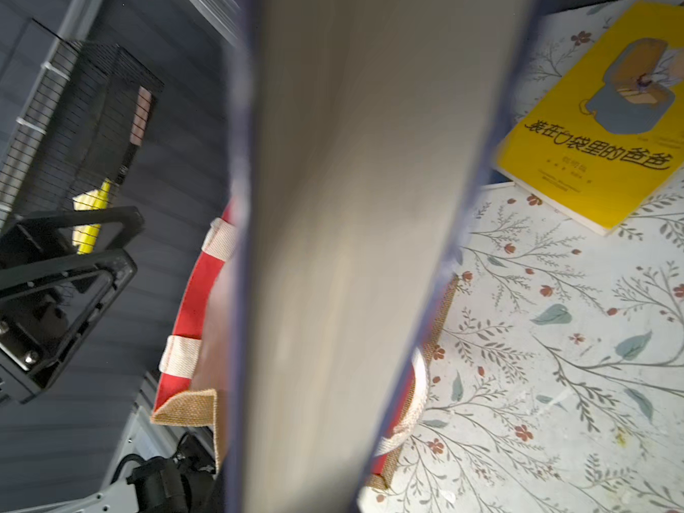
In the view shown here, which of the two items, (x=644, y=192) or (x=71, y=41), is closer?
(x=644, y=192)

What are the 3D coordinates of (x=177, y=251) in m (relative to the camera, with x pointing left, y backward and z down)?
(0.356, -0.691, -0.010)

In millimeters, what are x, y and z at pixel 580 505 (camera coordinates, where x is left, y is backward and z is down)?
(-209, -352, 209)

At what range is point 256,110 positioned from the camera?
0.043 metres

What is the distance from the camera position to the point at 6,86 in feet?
1.404

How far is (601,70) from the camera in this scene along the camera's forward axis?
17.04 inches

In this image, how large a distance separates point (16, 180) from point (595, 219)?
748mm

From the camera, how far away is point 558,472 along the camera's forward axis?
1.198 feet

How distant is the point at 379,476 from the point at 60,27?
2.461ft

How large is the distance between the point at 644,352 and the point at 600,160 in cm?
17.9

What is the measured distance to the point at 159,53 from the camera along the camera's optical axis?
58.5cm

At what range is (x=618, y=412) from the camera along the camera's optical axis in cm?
35.8

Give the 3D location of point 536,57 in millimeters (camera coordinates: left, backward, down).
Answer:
(-246, -489, -241)

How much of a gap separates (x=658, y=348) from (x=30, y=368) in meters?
0.486

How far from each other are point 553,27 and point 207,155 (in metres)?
0.605

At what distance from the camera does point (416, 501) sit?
41.2 centimetres

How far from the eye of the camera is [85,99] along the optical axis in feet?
1.633

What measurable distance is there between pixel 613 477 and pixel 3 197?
0.791m

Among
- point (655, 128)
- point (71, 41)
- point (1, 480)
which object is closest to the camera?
point (655, 128)

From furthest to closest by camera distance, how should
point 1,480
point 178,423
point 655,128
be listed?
point 1,480 > point 655,128 > point 178,423

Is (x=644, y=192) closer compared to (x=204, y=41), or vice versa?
(x=644, y=192)

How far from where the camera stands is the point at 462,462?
402 millimetres
